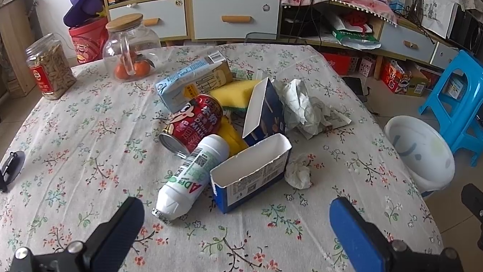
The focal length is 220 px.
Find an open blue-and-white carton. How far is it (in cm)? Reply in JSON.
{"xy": [251, 177], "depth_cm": 20.9}
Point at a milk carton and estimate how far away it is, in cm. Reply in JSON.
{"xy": [193, 79], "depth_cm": 33.0}
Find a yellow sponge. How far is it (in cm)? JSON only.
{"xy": [237, 92], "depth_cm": 29.9}
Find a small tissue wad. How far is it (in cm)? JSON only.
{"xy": [298, 171], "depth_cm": 25.4}
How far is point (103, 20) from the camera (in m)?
0.827
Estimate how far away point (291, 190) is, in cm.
25.5
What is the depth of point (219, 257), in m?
0.197
